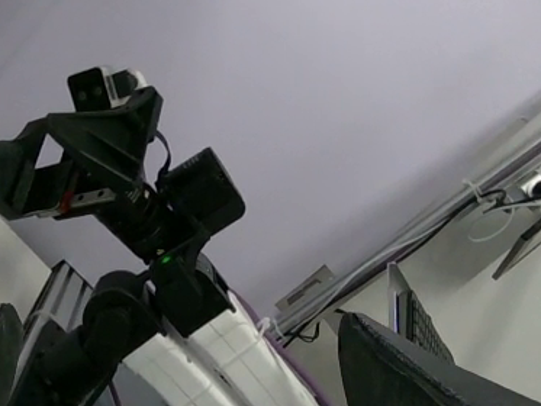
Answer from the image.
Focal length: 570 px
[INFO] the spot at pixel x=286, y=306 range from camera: 35.7 inches.
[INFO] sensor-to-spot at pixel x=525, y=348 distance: 43.6 inches.
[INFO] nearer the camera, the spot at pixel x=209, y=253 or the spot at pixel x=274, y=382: The spot at pixel x=274, y=382.
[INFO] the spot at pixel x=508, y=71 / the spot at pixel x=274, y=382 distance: 24.0 inches.
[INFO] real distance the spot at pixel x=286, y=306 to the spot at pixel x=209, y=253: 6.0 inches.
